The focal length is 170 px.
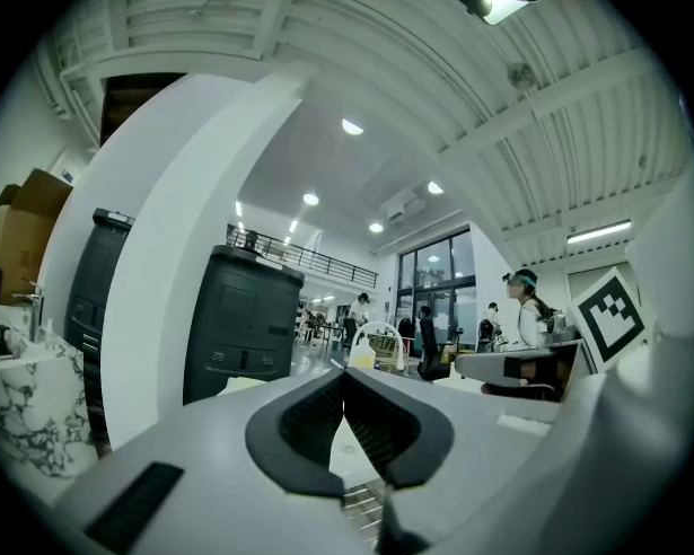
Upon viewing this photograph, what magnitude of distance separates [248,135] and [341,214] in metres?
5.601

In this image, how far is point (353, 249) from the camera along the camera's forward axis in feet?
23.130

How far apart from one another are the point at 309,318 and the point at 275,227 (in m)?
3.491

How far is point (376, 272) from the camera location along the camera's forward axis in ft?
24.073

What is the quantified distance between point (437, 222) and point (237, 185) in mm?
5789

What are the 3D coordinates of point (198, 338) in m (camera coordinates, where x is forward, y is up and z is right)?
(0.543, -0.251, -0.615)

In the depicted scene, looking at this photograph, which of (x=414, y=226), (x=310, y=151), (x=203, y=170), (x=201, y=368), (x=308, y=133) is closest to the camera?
(x=203, y=170)

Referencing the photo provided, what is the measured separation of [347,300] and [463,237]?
4627 millimetres

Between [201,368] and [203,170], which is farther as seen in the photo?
[201,368]

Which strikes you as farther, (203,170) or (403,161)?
(403,161)

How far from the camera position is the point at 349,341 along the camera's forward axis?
3047mm

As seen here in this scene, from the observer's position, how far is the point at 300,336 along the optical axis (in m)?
5.416

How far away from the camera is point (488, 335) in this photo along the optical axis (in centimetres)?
261.0

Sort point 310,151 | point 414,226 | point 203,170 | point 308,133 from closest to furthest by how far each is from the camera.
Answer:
point 203,170
point 308,133
point 310,151
point 414,226

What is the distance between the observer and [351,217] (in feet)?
19.273

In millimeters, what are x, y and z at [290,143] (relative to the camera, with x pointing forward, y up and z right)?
(3644, 3472, -1435)

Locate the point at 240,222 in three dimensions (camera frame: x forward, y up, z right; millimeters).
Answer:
(5328, 1970, -3749)

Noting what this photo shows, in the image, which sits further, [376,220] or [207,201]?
[376,220]

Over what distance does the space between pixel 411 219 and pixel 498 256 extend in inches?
115.87

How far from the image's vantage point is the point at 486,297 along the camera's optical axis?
354.3 cm

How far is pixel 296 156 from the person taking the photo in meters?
3.971

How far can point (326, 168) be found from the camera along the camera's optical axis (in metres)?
4.285

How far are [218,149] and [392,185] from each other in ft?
16.106
